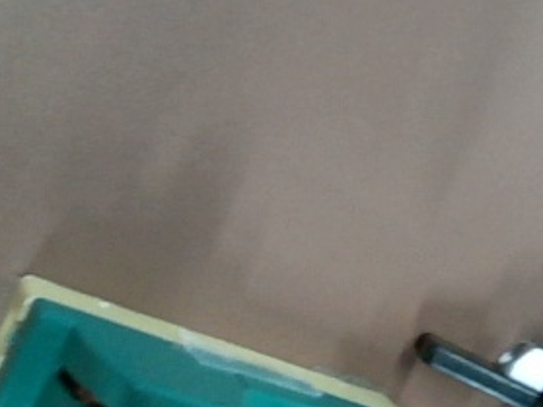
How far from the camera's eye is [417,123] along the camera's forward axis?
223mm

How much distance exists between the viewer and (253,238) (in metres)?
0.212

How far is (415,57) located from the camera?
21.7 cm

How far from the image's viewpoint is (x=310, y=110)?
0.685 ft

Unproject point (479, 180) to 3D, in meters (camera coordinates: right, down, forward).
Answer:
(0.067, -0.007, 0.237)

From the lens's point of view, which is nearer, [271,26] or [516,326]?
[271,26]

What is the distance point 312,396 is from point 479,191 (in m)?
0.086

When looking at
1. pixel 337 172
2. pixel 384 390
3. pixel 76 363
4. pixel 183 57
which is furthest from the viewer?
pixel 384 390

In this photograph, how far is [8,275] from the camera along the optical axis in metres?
0.190

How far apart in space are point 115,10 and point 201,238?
63 millimetres

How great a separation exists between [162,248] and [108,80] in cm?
4.6

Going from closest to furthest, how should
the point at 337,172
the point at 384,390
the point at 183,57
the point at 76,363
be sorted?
the point at 76,363, the point at 183,57, the point at 337,172, the point at 384,390

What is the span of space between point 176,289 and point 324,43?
0.255 ft

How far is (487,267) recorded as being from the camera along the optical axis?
0.247 meters

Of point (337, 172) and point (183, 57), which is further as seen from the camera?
point (337, 172)

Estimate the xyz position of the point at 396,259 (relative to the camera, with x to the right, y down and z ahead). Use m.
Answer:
(0.039, 0.018, 0.232)

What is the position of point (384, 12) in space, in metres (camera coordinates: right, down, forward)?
(0.032, -0.054, 0.210)

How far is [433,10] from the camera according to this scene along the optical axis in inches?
8.48

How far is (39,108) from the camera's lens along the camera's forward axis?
0.601ft

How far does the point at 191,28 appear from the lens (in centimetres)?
19.1

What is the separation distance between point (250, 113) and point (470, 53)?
72 millimetres

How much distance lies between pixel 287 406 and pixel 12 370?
0.213 feet

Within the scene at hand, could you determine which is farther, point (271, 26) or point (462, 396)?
point (462, 396)
